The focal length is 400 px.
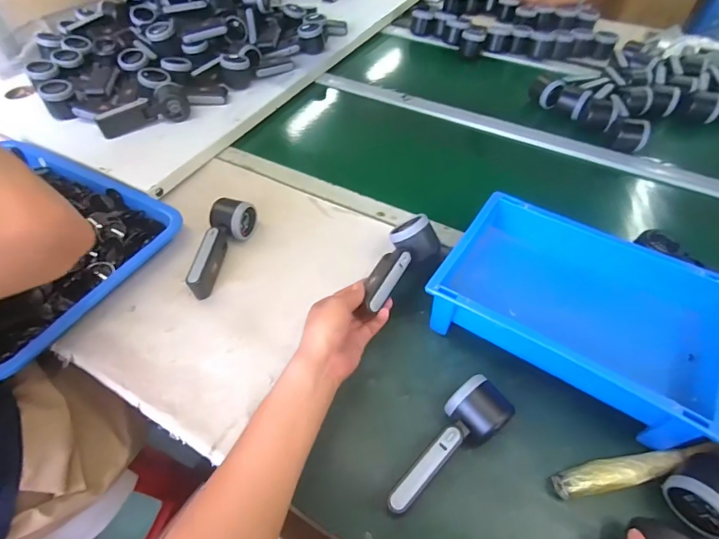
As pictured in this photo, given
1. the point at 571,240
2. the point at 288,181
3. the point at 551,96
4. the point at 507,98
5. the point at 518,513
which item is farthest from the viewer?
the point at 507,98

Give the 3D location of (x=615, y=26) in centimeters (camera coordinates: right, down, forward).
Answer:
(77.6, -73.6, 121.5)

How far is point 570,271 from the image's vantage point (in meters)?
0.552

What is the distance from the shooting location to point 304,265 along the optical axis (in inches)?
23.73

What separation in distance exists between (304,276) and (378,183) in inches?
17.07

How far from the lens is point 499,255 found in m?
0.580

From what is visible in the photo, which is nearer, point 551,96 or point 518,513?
point 518,513

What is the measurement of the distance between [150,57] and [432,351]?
2.766 ft

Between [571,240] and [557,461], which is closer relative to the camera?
[557,461]

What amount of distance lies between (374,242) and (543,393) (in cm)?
30.1

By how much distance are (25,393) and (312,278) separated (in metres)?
0.420

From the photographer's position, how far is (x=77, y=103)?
2.566 feet

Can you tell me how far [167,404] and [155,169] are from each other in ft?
1.364

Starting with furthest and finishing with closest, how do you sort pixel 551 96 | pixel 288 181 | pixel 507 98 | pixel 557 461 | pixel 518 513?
1. pixel 507 98
2. pixel 551 96
3. pixel 288 181
4. pixel 557 461
5. pixel 518 513

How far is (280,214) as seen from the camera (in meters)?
0.675

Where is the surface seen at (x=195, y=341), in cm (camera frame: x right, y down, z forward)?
(-21.8, 9.6, 53.4)

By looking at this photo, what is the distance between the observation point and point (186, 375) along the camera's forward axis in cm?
50.4

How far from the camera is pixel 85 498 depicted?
57.9cm

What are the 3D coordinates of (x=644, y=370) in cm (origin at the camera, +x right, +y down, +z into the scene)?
(35.0, 12.3, 49.1)

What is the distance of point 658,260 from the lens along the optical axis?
1.656 ft

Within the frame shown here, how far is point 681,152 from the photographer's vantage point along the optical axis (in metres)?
0.895

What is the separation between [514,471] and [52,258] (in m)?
0.471

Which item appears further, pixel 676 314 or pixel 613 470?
pixel 676 314
